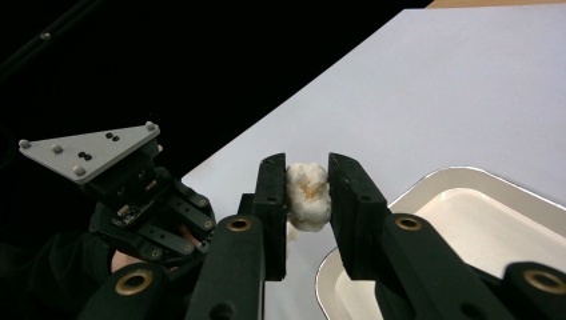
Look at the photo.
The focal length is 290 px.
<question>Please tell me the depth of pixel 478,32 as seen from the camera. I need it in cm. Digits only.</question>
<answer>35.6</answer>
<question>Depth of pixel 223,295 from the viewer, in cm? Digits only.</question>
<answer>5.0</answer>
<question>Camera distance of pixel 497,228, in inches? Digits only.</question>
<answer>7.4</answer>
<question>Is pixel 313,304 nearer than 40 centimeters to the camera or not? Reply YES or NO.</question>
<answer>YES</answer>
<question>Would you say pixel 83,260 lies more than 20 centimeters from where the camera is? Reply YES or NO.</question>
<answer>YES</answer>
